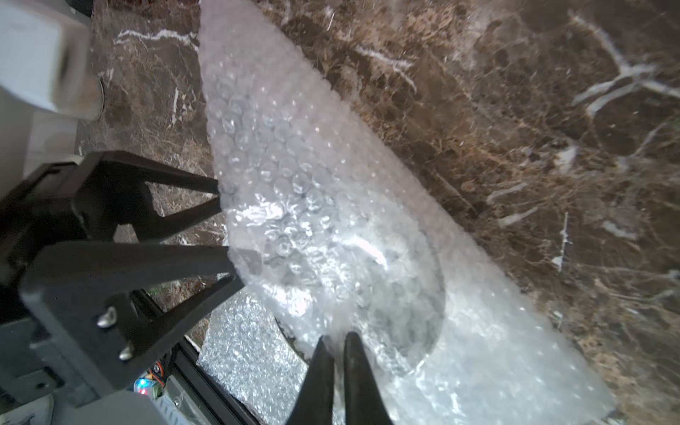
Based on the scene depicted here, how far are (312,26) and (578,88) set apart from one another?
0.19 m

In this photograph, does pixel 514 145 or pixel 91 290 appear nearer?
pixel 91 290

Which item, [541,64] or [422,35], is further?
[422,35]

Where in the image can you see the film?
(397, 294)

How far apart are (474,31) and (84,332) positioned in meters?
0.25

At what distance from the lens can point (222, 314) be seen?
27.0 centimetres

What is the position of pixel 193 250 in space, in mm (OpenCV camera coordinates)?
(-68, 17, 111)

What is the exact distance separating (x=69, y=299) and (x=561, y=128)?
245 millimetres

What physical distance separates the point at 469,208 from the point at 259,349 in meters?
0.24

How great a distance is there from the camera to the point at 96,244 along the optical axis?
0.305 feet

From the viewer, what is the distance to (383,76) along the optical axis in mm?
183

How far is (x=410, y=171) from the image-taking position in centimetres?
17.5

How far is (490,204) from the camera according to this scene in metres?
0.16

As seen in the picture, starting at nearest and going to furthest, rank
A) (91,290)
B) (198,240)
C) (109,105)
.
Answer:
(91,290) < (198,240) < (109,105)

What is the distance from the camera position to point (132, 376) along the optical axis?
0.347 ft

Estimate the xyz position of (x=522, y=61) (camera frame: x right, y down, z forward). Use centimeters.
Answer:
(11.4, -8.7, 14.8)

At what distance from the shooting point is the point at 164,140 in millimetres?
294

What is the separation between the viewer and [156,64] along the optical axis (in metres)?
0.29
